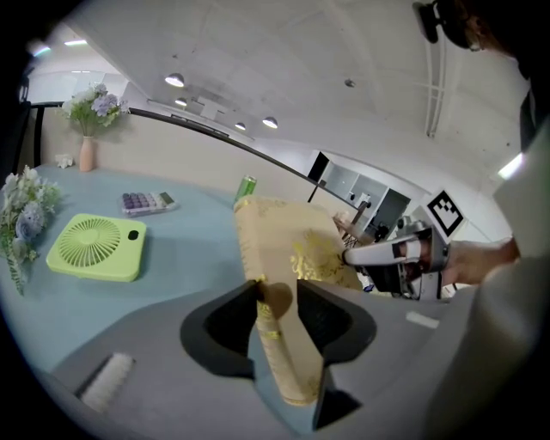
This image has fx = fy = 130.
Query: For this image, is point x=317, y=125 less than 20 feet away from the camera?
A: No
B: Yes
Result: B
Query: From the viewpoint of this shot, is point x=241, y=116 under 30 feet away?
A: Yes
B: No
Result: A
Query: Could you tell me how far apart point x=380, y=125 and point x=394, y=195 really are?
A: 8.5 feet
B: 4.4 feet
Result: A
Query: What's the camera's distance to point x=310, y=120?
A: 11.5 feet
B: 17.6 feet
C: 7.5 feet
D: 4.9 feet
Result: A
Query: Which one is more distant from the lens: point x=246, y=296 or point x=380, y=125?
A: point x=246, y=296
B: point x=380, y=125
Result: B
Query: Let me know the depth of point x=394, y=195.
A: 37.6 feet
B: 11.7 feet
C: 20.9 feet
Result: B
